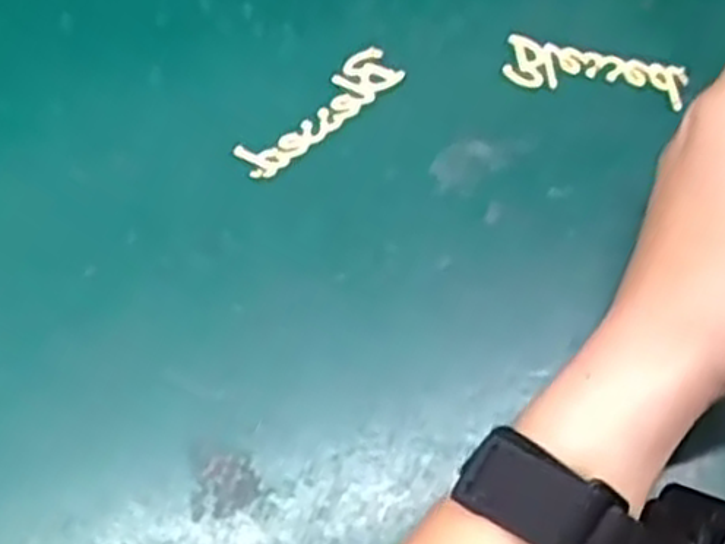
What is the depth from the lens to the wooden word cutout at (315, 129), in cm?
37.7
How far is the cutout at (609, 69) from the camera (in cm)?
37.7
